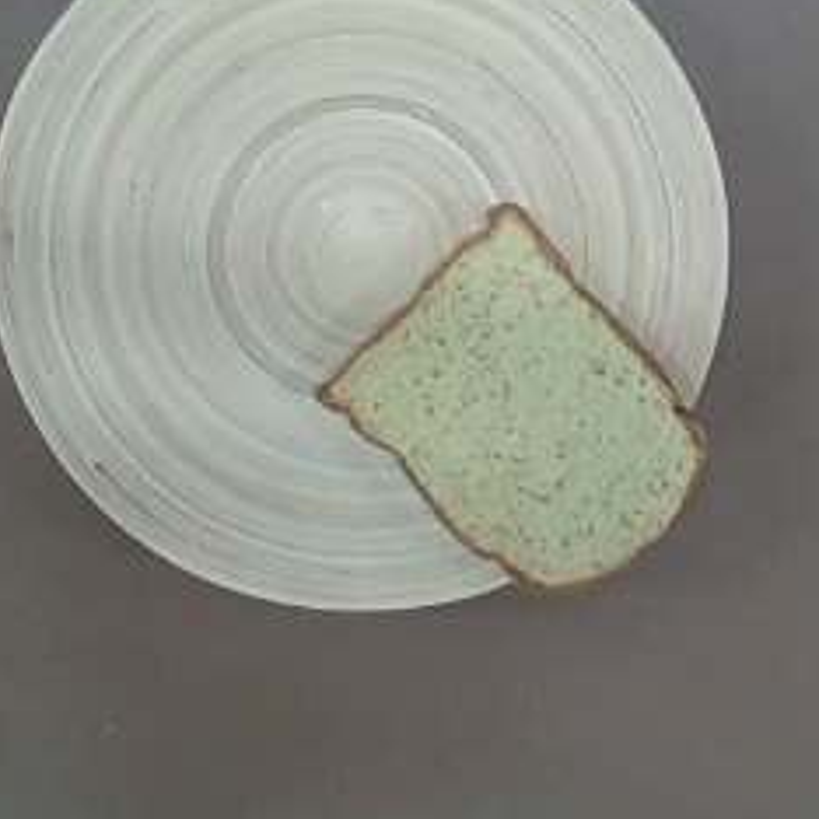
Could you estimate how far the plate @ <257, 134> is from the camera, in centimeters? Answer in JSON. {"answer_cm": 55.9}
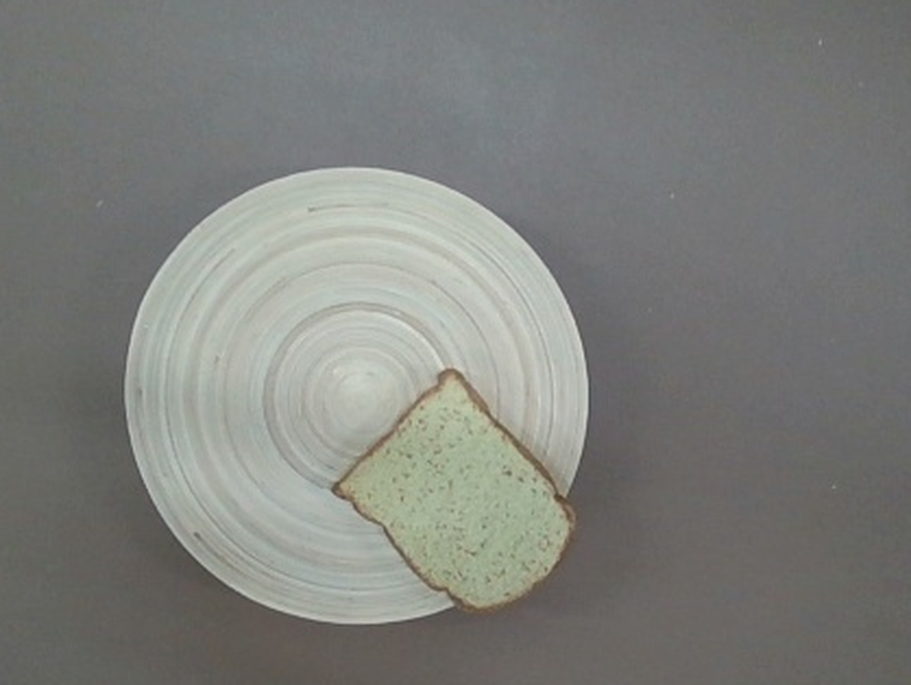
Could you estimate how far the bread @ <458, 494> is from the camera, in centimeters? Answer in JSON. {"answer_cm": 55.9}
